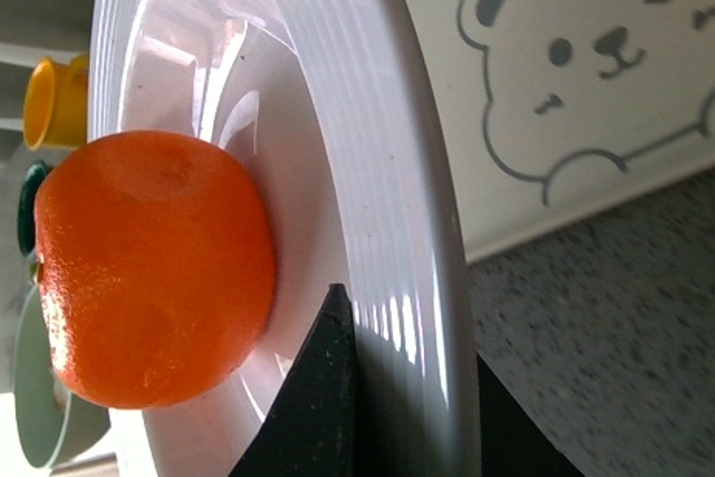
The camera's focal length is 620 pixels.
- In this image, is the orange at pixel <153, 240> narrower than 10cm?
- Yes.
